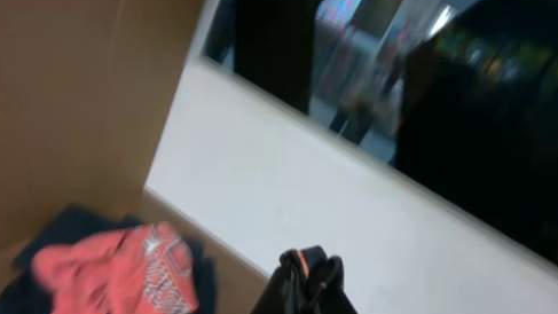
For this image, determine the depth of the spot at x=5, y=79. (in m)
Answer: 0.527 m
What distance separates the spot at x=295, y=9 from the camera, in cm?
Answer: 76.4 cm
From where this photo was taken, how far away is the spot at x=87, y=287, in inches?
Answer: 22.9 in
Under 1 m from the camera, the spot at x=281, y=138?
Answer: yes
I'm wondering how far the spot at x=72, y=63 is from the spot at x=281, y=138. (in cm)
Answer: 40.6 cm
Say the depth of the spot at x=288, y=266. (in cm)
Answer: 9.0 cm
